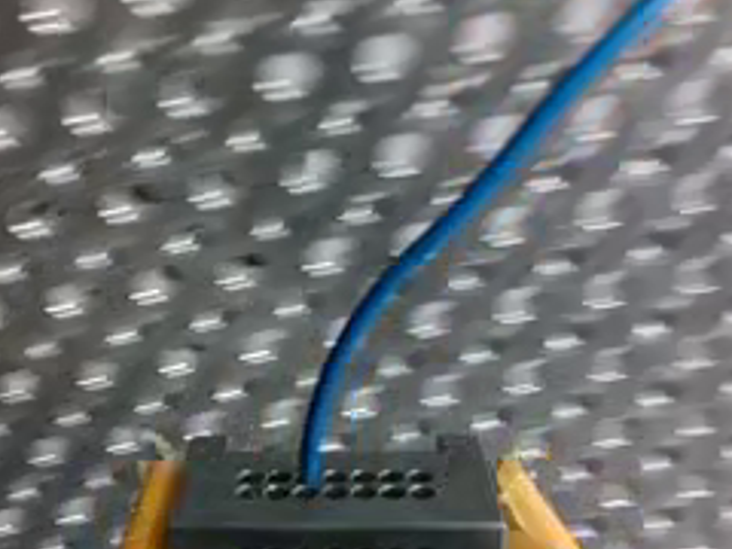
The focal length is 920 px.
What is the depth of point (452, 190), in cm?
19.6
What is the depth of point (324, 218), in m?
0.199
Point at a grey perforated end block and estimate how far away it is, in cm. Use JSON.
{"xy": [398, 529], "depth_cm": 10.7}
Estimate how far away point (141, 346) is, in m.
0.216
